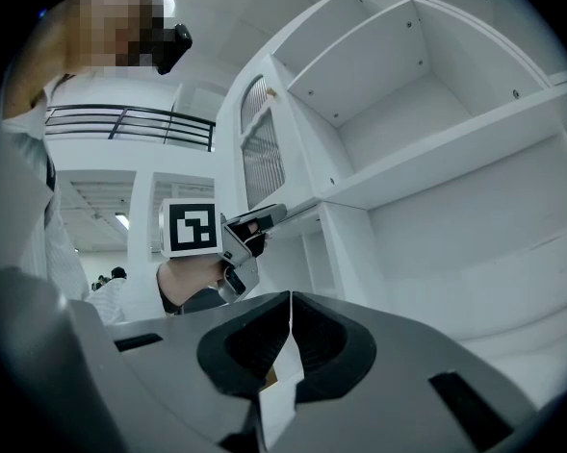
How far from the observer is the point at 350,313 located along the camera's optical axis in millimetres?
70

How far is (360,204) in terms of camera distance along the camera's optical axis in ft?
0.961

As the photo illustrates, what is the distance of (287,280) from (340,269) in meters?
0.286

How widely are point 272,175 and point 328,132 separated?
22.5cm

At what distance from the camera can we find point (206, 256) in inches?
6.56

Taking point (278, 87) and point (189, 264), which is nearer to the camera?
point (189, 264)

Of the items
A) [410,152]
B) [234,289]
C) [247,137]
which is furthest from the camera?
[247,137]

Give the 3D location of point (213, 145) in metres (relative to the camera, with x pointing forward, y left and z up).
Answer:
(2.064, 1.150, 1.293)

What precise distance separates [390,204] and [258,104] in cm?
49.1

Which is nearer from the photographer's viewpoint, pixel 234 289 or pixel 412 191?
pixel 234 289

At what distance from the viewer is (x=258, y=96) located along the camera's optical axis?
380 millimetres

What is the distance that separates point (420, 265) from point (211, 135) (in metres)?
2.887

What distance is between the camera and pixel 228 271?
0.622 feet

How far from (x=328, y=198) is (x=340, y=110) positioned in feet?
1.177

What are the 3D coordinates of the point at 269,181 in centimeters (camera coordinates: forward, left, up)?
(33.7, 3.5, 10.7)

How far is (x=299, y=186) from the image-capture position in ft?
0.816

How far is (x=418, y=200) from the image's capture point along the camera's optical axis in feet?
0.894

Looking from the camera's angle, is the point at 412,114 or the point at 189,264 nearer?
the point at 189,264

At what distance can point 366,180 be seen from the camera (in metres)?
0.174

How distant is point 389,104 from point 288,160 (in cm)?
38.1

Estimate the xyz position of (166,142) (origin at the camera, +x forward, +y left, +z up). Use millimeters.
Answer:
(1666, 1763, 1220)

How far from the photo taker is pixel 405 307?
285 mm

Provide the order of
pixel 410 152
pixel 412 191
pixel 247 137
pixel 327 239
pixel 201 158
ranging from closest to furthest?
pixel 410 152 < pixel 327 239 < pixel 412 191 < pixel 247 137 < pixel 201 158
